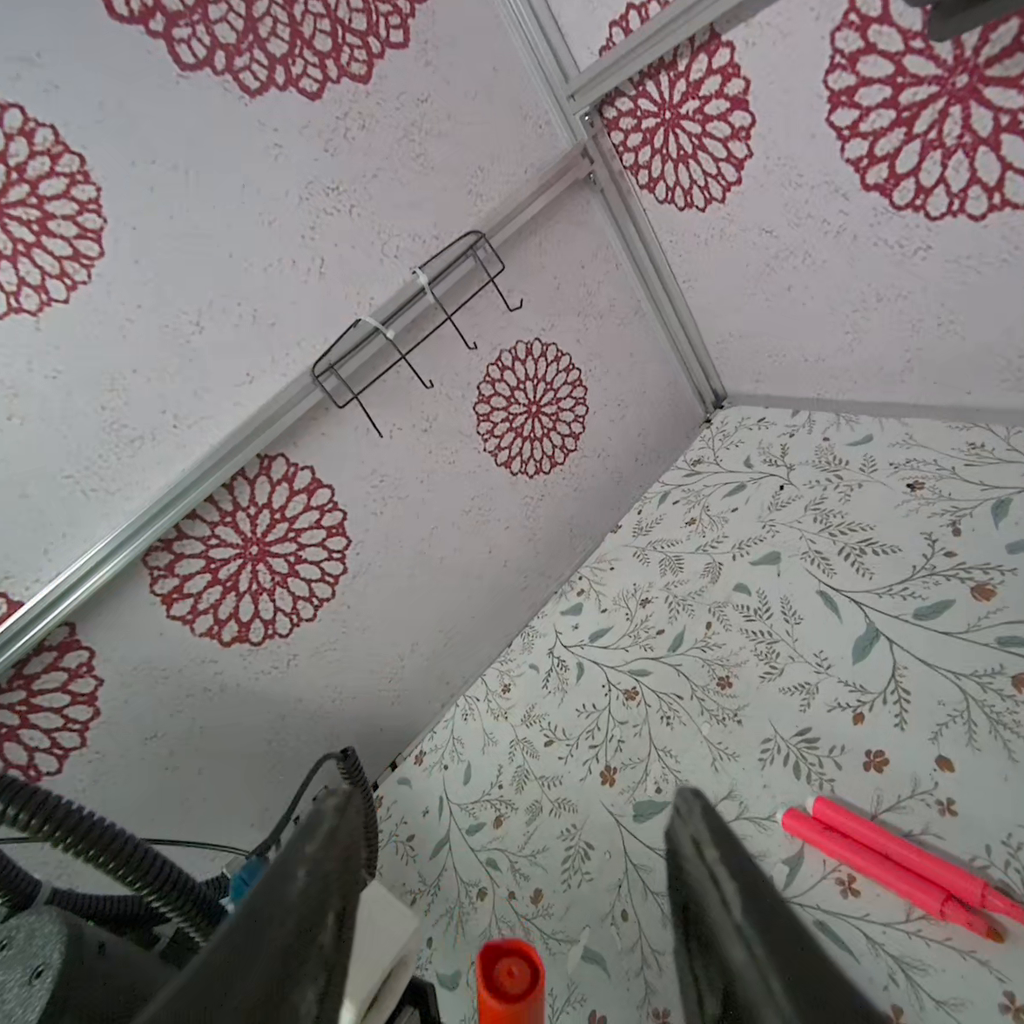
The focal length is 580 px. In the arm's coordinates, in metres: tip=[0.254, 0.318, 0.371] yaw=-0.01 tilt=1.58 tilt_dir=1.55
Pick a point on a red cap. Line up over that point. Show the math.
Red cap: at (511, 964)
Going straight down, the gripper lands: below the image
Error right in the image ≈ -0.042 m
Error up in the image ≈ 0.019 m
Image right, in the arm's axes = (cos(yaw), sin(yaw)) = (cos(-0.01), sin(-0.01)) = (1.000, -0.010)
Image up, in the arm's axes = (-sin(yaw), cos(yaw)) = (0.010, 1.000)
Move = error right × image right + error up × image up = -0.042 × (1.000, -0.010) + 0.019 × (0.010, 1.000) = (-0.042, 0.019) m
Target = tip + move = (0.254, 0.318) + (-0.042, 0.019) = (0.212, 0.337) m
Length of the move = √((-0.042)² + 0.019²) = 0.046 m
Lined up already (within 0.02 m)? 0.046 ≥ 0.02, so no
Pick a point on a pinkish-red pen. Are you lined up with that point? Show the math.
Pinkish-red pen: at (836, 815)
Going straight down, the gripper lands: below the image
Error right in the image ≈ 0.032 m
Error up in the image ≈ 0.185 m
Image right, in the arm's axes = (cos(yaw), sin(yaw)) = (cos(-0.01), sin(-0.01)) = (1.000, -0.010)
Image up, in the arm's axes = (-sin(yaw), cos(yaw)) = (0.010, 1.000)
Move = error right × image right + error up × image up = 0.032 × (1.000, -0.010) + 0.185 × (0.010, 1.000) = (0.034, 0.185) m
Target = tip + move = (0.254, 0.318) + (0.034, 0.185) = (0.288, 0.503) m
Length of the move = √(0.034² + 0.185²) = 0.188 m
Lined up (within 0.02 m)? 0.188 ≥ 0.02, so no
